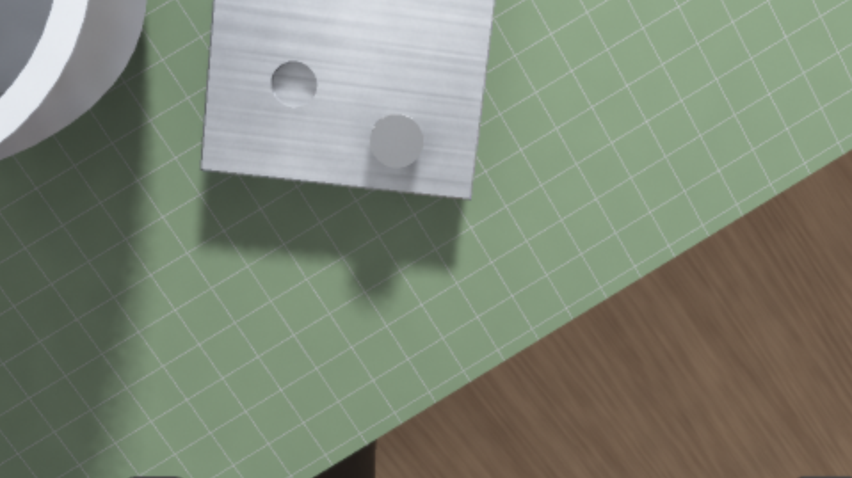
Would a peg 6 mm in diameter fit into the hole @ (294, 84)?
yes
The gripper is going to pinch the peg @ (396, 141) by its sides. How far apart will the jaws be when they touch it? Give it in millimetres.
12
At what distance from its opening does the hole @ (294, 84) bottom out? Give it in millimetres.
4
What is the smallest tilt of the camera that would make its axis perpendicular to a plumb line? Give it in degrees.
80
